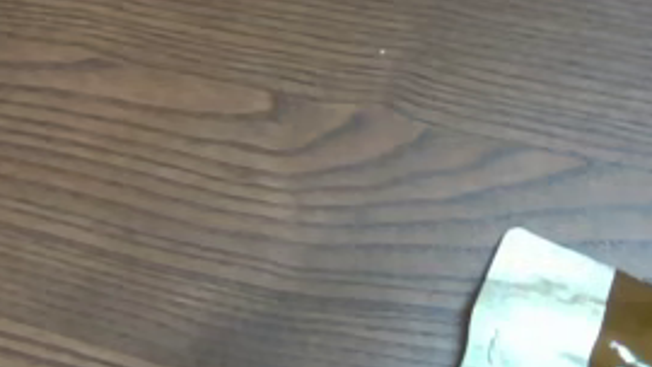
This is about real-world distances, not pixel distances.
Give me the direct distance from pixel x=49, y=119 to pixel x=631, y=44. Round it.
approx. 25 cm

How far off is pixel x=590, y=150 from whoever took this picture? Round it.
approx. 32 cm

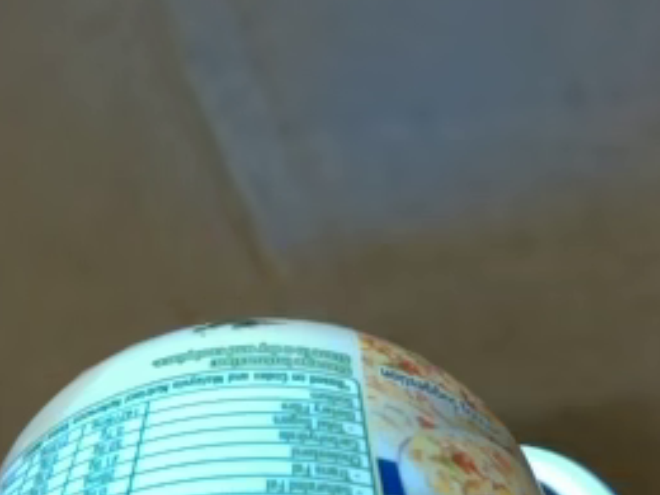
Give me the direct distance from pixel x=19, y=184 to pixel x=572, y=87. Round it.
approx. 13 cm

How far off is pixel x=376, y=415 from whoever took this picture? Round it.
approx. 8 cm

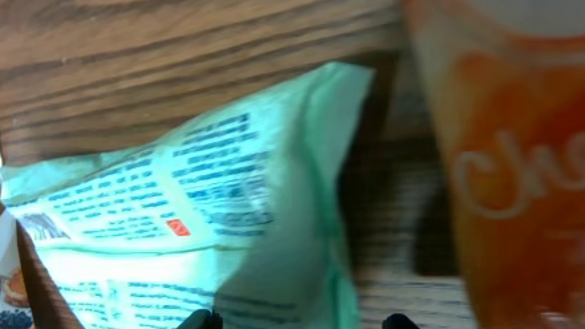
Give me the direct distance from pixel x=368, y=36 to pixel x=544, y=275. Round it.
approx. 6 cm

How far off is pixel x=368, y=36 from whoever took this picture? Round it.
approx. 9 cm

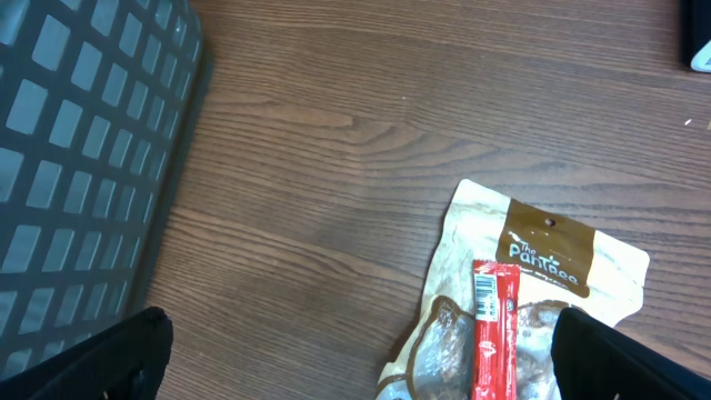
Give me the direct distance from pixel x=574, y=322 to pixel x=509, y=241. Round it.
approx. 21 cm

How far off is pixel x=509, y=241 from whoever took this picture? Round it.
approx. 28 cm

